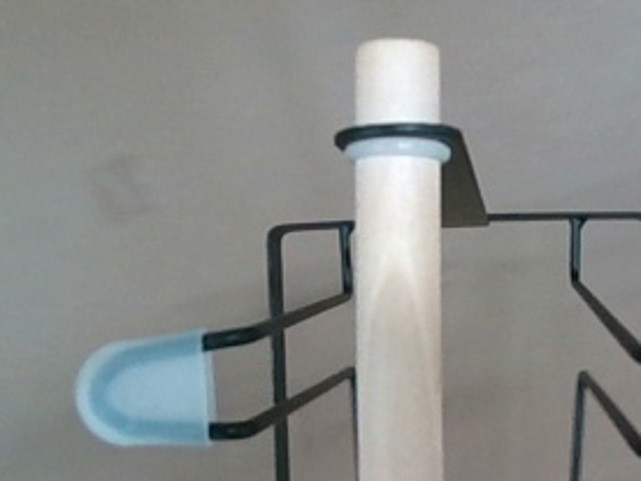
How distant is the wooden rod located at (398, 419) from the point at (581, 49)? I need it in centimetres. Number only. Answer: 33.7
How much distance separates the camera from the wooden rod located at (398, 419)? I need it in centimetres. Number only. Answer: 13.8
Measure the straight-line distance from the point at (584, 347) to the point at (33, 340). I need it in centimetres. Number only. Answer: 27.4
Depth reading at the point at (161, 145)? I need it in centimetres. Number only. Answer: 45.9
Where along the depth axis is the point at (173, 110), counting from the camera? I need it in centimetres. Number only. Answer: 45.7
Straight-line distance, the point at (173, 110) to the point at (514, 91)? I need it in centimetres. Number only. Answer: 16.5
